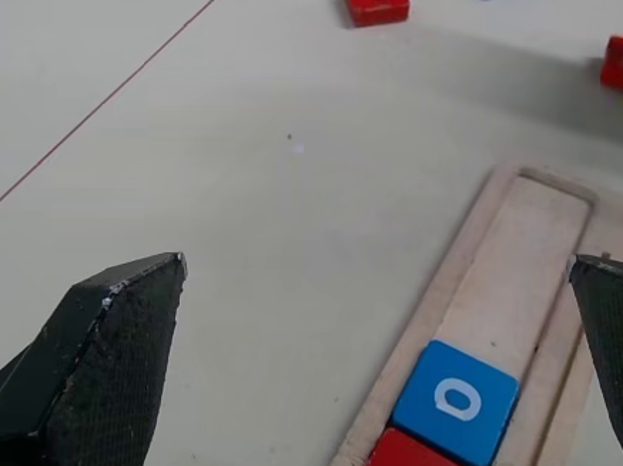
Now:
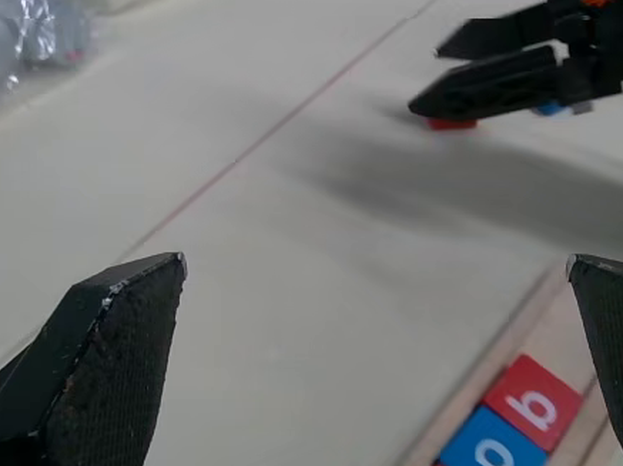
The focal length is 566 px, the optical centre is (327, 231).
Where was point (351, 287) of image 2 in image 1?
[271, 218]
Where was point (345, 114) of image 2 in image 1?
[250, 12]
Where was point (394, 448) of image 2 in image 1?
[338, 411]
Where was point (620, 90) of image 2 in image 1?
moved
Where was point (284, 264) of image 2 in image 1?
[186, 200]
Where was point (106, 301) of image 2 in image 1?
on the gripper
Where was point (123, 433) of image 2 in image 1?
on the gripper
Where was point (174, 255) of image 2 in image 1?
on the gripper
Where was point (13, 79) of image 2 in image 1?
out of view
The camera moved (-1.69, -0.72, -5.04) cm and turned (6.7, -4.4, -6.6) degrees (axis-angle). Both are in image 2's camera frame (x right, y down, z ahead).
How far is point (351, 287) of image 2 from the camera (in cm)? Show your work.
Match in image 1: (271, 218)
Lens distortion: small
Without the rotation = (271, 218) rotated by (-6.7, 4.4, 6.6) degrees = (313, 280)
Shift in x = 313 − 351 = -38 px
Pixels from centre = 313 − 327 = -14 px
Depth = (focal length × move right − pixels from centre × move ahead) ÷ shift = (566 × (-1.69) − (-14) × (-5.04)) ÷ (-38) = (-956.54 − 70.56) ÷ (-38) = -1027.1 ÷ (-38) = 27.0 cm
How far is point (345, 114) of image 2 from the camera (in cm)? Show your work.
Match in image 1: (250, 12)
Lens distortion: small
Without the rotation = (250, 12) rotated by (-6.7, 4.4, 6.6) degrees = (317, 81)
Shift in y = 81 − 114 = -33 px
Pixels from centre = 81 − 231 = -150 px
Depth = (focal length × move down − pixels from centre × move ahead) ÷ shift = (566 × (-0.72) − (-150) × (-5.04)) ÷ (-33) = (-407.52 − 756) ÷ (-33) = -1163.52 ÷ (-33) = 35.3 cm
